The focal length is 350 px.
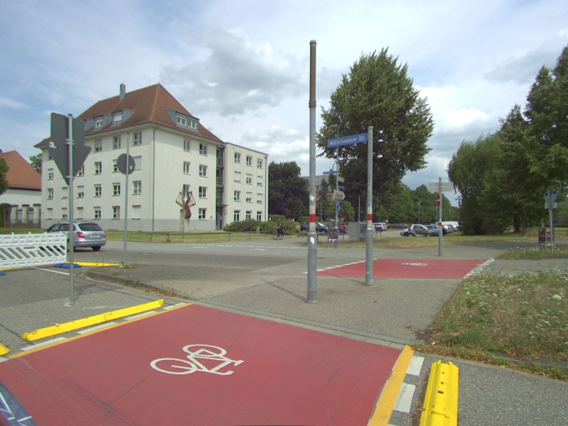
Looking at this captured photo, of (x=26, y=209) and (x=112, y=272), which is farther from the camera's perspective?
(x=26, y=209)

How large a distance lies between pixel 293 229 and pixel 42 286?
37537 millimetres

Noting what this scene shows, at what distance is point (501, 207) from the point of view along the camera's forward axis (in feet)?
106

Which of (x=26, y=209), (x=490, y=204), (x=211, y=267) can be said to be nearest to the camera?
(x=211, y=267)

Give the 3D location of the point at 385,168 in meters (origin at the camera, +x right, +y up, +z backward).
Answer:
(6.52, 2.78, -22.88)

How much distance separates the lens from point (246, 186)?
53.5 m

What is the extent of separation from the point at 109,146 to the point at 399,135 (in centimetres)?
3442

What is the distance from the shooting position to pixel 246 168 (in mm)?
53514

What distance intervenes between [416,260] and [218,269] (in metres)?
8.46

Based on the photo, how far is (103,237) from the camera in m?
17.4

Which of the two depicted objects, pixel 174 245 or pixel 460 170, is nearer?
pixel 174 245

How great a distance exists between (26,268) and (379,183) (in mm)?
19283

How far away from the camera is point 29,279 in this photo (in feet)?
28.3

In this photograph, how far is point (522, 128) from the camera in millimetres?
20340

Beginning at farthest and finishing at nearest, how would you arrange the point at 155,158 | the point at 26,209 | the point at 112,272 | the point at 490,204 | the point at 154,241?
the point at 26,209 → the point at 155,158 → the point at 490,204 → the point at 154,241 → the point at 112,272

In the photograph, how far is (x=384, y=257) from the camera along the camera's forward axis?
1592cm

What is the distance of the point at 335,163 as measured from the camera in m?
22.9

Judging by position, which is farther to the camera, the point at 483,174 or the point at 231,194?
the point at 231,194

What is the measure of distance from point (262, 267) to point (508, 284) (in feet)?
21.9

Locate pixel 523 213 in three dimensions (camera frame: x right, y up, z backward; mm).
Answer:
(21179, -1, -31835)

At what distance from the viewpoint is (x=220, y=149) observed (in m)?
49.2

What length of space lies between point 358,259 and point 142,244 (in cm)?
1567

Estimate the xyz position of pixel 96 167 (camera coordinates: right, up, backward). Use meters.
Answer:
(-23.33, 5.50, -43.57)
